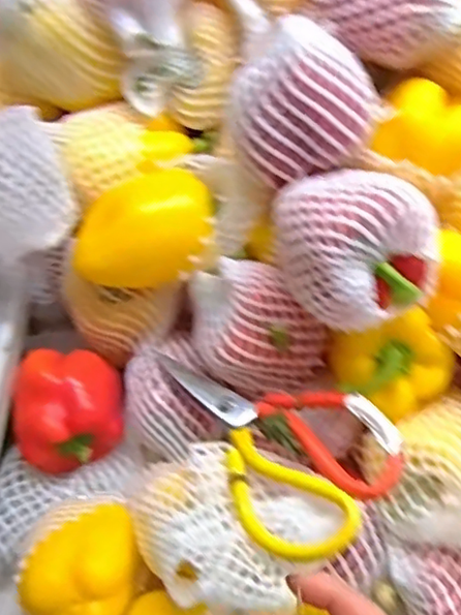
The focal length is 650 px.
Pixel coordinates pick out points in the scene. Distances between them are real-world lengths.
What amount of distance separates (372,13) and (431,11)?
0.040 metres

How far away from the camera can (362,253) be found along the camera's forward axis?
395 mm

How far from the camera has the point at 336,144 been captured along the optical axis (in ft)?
1.415

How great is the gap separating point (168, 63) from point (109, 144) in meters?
0.080

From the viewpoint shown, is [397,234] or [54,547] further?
[54,547]

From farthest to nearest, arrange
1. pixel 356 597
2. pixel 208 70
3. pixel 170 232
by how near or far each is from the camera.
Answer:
pixel 208 70
pixel 170 232
pixel 356 597

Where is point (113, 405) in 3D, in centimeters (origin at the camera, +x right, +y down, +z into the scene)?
(-9.5, 8.0, 52.8)

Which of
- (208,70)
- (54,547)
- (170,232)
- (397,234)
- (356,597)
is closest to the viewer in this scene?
(356,597)

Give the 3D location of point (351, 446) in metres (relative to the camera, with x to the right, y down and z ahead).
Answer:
(0.093, 0.106, 0.491)

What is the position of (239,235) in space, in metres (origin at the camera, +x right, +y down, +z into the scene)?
(0.007, -0.055, 0.487)

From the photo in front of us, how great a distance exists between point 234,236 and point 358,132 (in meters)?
0.119

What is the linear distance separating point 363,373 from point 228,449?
110mm

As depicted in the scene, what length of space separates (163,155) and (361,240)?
8.18 inches

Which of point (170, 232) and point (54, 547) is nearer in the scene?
point (54, 547)

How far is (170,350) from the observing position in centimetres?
53.6

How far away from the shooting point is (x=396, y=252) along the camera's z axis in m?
0.403

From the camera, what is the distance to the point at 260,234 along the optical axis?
481 millimetres

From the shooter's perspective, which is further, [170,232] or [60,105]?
[60,105]

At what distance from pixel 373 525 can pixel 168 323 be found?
22.5cm

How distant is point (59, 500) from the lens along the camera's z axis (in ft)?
1.675

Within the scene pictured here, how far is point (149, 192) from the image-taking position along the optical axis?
0.483 metres

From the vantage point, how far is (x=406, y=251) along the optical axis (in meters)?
0.403

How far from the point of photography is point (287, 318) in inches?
18.73
